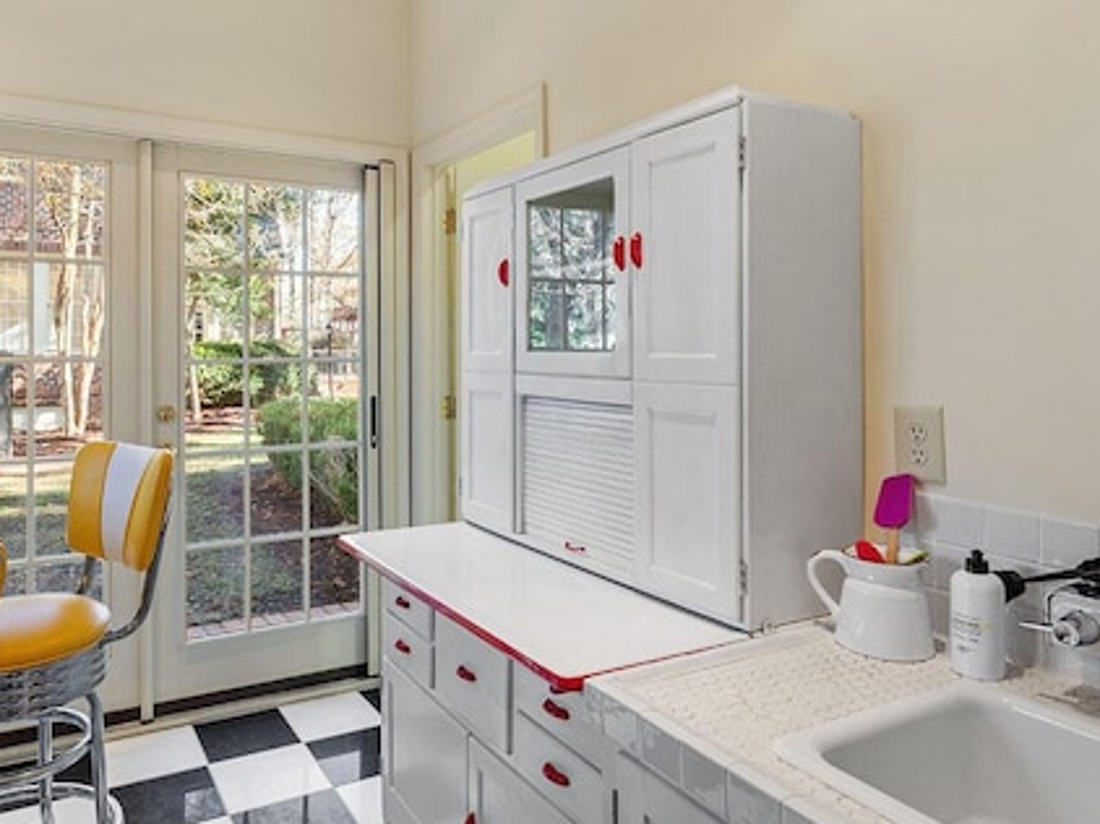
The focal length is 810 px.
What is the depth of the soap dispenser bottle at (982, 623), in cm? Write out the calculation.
Edges: (978, 549), (978, 682)
Physical size ≈ 19.7 cm
Size in pixels = 682 − 549 = 133 px
Distance from the camera = focal length × physical size ÷ size in pixels = 810 × 19.7 ÷ 133 = 120.0 cm
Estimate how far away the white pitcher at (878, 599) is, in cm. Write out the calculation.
Edges: (810, 588), (927, 588)
Physical size ≈ 18.8 cm
Size in pixels = 927 − 810 = 117 px
Distance from the camera = focal length × physical size ÷ size in pixels = 810 × 18.8 ÷ 117 = 130.2 cm
